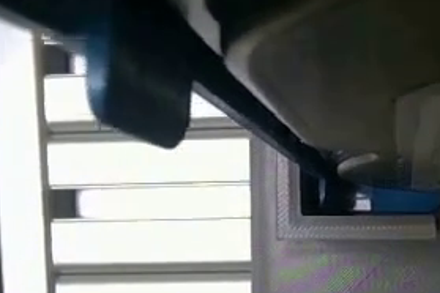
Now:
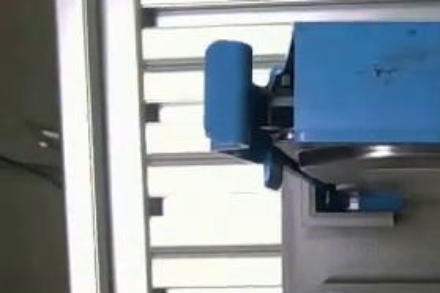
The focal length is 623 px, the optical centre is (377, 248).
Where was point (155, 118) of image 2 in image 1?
[59, 69]
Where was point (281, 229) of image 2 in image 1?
[250, 241]
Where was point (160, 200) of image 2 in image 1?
[71, 194]
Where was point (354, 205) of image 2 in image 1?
[363, 204]
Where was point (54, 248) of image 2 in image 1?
hidden
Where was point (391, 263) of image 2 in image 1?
out of view
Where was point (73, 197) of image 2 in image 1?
out of view
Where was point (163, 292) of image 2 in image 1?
out of view
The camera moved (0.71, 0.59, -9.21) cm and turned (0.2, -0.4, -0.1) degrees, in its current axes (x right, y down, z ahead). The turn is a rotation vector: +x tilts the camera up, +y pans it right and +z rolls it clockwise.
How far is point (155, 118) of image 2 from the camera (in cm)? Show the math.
Match in image 1: (59, 69)
Lens distortion: small
Without the rotation = (59, 69) rotated by (-0.2, 0.4, 0.1) degrees = (65, 71)
Parallax in x = 65 - 155 = -90 px
Pixels from centre = 65 - 377 = -312 px
Depth = (focal length × move right - pixels from centre × move ahead) / parallax = (623 × 0.71 - (-312) × (-9.21)) / (-90) = (442.33 - 2873.52) / (-90) = -2431.19 / (-90) = 27.0 cm
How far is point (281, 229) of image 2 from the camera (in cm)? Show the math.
Match in image 1: (250, 241)
Lens distortion: small
Without the rotation = (250, 241) rotated by (-0.2, 0.4, 0.1) degrees = (255, 243)
Parallax in x = 255 - 281 = -26 px
Pixels from centre = 255 - 377 = -122 px
Depth = (focal length × move right - pixels from centre × move ahead) / parallax = (623 × 0.71 - (-122) × (-9.21)) / (-26) = (442.33 - 1123.62) / (-26) = -681.29 / (-26) = 26.2 cm
